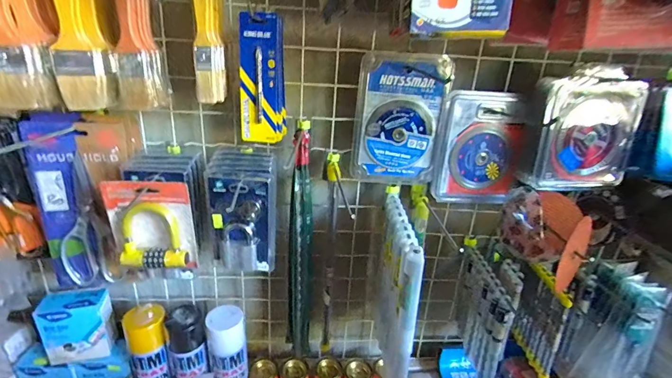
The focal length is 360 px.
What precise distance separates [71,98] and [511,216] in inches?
23.52

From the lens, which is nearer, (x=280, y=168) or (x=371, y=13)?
(x=371, y=13)

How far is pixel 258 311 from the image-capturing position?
2.337ft

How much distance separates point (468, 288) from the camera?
2.072ft

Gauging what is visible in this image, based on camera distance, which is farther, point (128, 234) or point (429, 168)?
point (429, 168)

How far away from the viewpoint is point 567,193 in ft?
1.85

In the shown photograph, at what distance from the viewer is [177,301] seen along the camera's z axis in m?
0.68

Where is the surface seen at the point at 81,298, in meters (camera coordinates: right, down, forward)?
(-0.431, 0.185, 0.604)

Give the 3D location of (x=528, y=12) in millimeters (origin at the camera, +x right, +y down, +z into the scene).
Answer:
(230, -210, 426)

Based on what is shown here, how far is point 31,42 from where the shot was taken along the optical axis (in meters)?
0.40

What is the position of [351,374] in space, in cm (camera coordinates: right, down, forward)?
(3.1, 36.1, 69.4)

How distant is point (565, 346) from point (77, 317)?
0.84 m

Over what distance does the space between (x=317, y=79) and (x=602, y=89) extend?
1.348 ft

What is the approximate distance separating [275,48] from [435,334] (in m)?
0.66

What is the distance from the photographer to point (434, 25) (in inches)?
12.57

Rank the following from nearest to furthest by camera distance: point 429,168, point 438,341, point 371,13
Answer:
1. point 371,13
2. point 429,168
3. point 438,341

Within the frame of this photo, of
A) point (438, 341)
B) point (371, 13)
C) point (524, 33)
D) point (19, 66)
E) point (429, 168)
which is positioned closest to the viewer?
point (19, 66)

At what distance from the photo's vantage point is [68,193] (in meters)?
0.51

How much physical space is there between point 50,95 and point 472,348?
71.2 centimetres

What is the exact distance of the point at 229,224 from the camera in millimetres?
492

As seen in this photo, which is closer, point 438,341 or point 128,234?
point 128,234

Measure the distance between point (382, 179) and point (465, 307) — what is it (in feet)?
0.94

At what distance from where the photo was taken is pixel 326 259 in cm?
66.2
